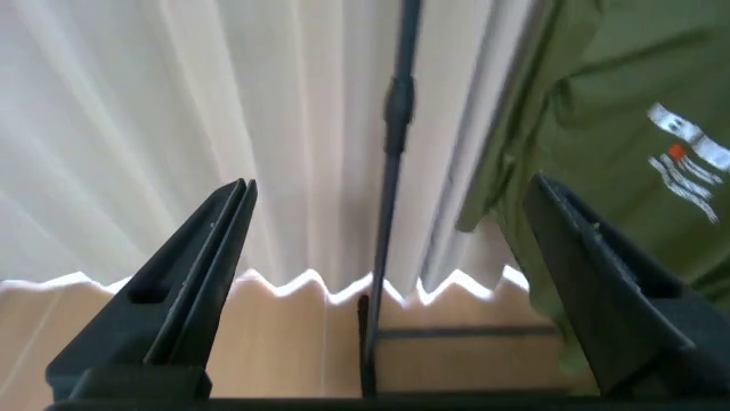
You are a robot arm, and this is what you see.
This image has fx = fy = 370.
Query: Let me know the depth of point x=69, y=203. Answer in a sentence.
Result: Point x=69, y=203 appears at a camera distance of 84.1 cm.
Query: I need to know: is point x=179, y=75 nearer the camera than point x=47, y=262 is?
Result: yes
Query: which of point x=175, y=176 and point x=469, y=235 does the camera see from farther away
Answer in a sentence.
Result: Comparing how far point x=175, y=176 and point x=469, y=235 are from the camera, the farther is point x=469, y=235.
